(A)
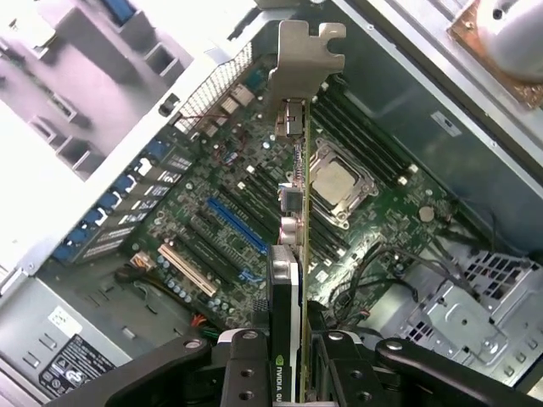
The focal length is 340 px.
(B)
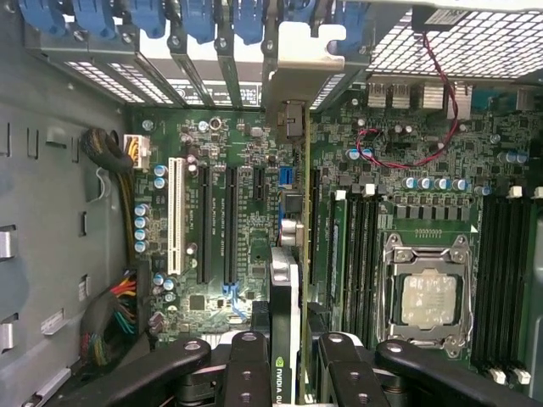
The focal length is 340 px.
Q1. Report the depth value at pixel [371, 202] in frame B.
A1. 0.256m

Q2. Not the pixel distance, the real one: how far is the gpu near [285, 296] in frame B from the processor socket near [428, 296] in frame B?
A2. 0.184m

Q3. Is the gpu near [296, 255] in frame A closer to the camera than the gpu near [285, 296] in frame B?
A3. no

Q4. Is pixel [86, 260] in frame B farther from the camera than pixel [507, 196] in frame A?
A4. no

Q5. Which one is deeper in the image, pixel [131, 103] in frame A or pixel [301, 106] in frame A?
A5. pixel [131, 103] in frame A

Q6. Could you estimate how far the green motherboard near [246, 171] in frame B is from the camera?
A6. 0.257m

